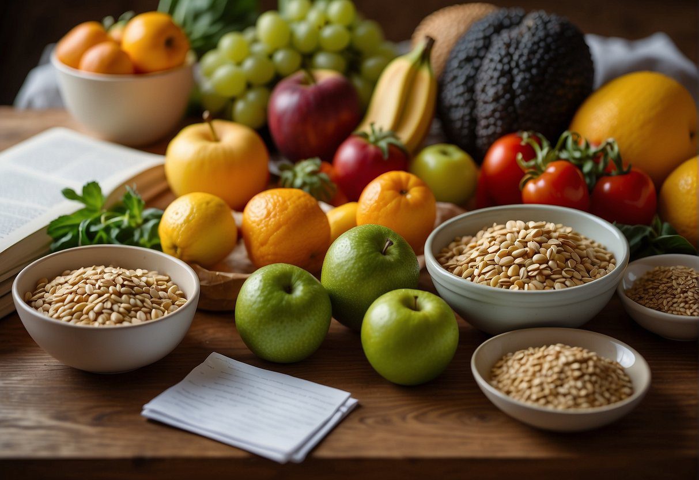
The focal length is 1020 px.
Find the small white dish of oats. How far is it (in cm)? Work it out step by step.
Position in the image: (107, 305)
Edges: (15, 305), (195, 305)
Apparent span = 195 − 15 = 180 px
Physical span ≈ 13.9 cm
Depth = focal length × physical span ÷ apparent span = 1020 × 13.9 ÷ 180 = 78.8 cm
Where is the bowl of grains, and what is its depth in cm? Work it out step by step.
Position in the image: (525, 266)
Edges: (426, 266), (627, 262)
Apparent span = √((627 − 426)² + (266 − 262)²) = 201 px
Physical span ≈ 16.1 cm
Depth = focal length × physical span ÷ apparent span = 1020 × 16.1 ÷ 201 = 81.7 cm
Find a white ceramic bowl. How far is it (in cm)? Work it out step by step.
Position in the image: (525, 302)
Edges: (430, 276), (622, 272)
Apparent span = √((622 − 430)² + (276 − 272)²) = 192 px
Physical span ≈ 15.1 cm
Depth = focal length × physical span ÷ apparent span = 1020 × 15.1 ÷ 192 = 80.2 cm
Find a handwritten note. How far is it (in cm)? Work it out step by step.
Position in the image: (252, 407)
Edges: (147, 403), (342, 417)
Apparent span = √((342 − 147)² + (417 − 403)²) = 196 px
Physical span ≈ 14.4 cm
Depth = focal length × physical span ÷ apparent span = 1020 × 14.4 ÷ 196 = 74.9 cm
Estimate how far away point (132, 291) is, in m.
0.799
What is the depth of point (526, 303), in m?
0.781
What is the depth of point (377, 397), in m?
0.770
